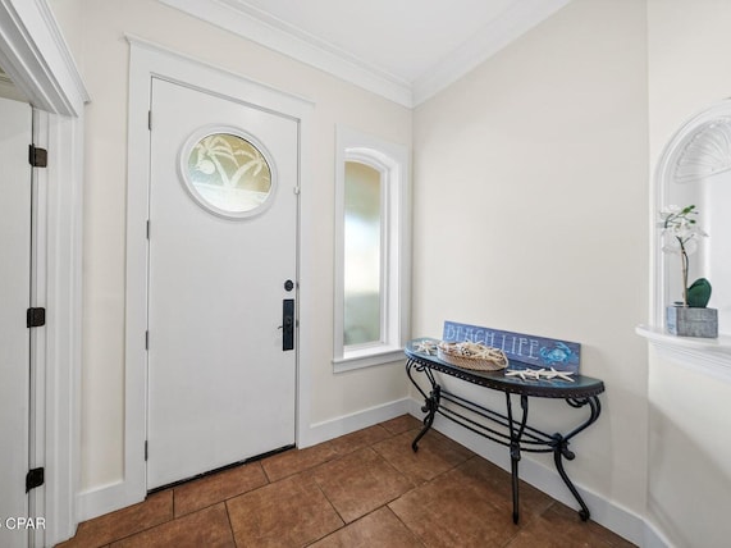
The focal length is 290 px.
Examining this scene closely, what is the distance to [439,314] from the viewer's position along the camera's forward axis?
2499mm

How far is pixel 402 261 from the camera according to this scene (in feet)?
8.92

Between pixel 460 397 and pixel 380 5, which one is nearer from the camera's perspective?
pixel 380 5

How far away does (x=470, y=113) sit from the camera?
2.28 m

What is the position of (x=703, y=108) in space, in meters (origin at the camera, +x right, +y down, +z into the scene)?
(1.30, -0.64, 1.14)

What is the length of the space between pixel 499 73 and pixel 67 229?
109 inches

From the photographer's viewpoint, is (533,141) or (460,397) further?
(460,397)

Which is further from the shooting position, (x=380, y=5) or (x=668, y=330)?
(x=380, y=5)

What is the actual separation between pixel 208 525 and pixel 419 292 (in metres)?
2.10

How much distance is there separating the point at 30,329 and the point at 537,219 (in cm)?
275

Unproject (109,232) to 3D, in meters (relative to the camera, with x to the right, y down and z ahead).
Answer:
(-1.41, -0.23, 1.61)

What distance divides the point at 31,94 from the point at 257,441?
2.21 m

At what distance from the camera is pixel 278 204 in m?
2.11

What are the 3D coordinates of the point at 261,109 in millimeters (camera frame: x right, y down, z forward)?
(-729, -1150, 2047)

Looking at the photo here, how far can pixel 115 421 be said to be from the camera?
162 centimetres

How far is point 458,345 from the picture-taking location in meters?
1.96

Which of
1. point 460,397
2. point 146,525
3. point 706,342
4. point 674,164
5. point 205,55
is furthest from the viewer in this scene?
point 460,397

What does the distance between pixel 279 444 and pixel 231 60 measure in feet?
8.76

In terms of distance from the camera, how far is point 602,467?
5.15 feet

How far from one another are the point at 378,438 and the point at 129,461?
63.1 inches

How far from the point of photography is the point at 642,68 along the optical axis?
145cm

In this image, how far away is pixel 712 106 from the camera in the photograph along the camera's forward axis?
1089 millimetres

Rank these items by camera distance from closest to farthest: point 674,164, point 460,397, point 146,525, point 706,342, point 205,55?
point 706,342 < point 674,164 < point 146,525 < point 205,55 < point 460,397
